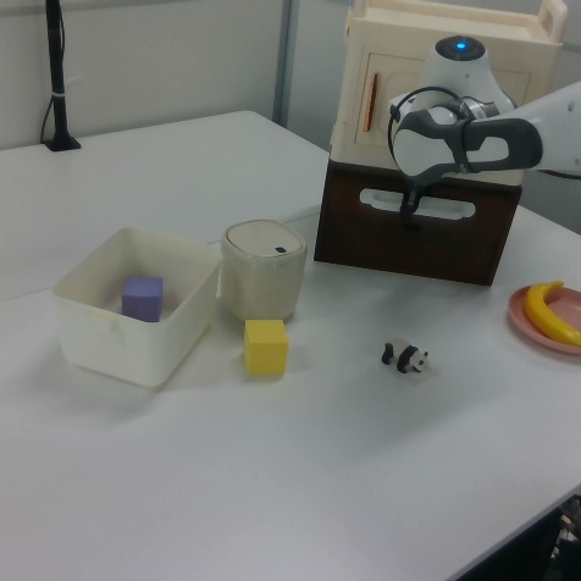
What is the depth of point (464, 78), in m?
1.020
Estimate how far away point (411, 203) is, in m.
1.222
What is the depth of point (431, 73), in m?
1.046
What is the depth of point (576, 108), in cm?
80.6
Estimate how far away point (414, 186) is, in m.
1.222
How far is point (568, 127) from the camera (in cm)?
81.4
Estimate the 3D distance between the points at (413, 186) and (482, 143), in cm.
32.9
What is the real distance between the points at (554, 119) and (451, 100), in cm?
25.1
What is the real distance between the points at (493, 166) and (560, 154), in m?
0.084
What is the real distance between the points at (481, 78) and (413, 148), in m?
0.140
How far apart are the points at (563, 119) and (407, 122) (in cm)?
23.7
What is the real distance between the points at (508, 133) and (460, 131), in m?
0.075
